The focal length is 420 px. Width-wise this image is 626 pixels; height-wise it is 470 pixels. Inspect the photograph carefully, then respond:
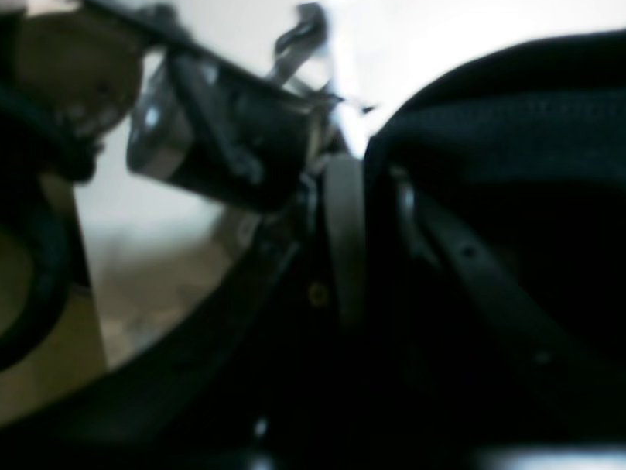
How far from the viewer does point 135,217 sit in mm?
292

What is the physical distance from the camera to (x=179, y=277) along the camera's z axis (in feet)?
0.908

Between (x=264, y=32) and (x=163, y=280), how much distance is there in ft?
0.692

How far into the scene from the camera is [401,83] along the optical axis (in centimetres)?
31.8

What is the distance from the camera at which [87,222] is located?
295mm

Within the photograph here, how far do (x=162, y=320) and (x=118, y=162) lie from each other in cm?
11.6

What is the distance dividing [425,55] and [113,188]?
0.249 meters

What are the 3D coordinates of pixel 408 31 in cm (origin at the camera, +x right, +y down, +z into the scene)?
(7.9, -16.8, 33.5)

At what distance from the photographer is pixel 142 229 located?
0.948 feet

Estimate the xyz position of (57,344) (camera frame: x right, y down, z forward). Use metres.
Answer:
(-0.547, 0.236, 1.013)

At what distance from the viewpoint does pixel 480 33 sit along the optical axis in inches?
12.99

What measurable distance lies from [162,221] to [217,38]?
0.535 feet

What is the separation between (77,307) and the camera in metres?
1.038

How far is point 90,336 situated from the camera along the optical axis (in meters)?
1.014

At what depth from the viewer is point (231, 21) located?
0.355 meters

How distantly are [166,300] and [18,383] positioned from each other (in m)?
0.931

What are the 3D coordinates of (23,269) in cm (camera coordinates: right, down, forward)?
(-65.8, 7.6, 107.7)
